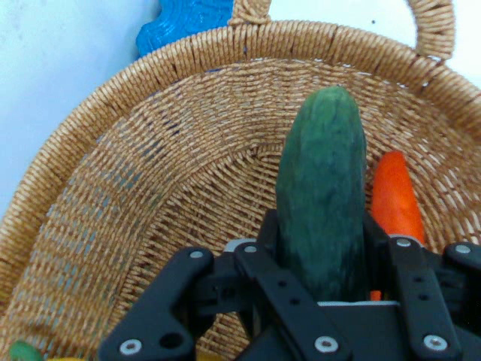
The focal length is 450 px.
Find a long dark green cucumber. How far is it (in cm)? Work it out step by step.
Position in the image: (323, 204)
Endpoints: (275, 194), (364, 192)
Span in pixels = √((364 − 275)² + (194 − 192)²) = 89 px
Real span ≈ 3.2 cm
Depth = focal length × real span ÷ span in pixels = 450 × 3.2 ÷ 89 = 16.2 cm
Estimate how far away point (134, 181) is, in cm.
29.0
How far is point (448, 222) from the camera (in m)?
0.26
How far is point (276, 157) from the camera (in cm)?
30.2
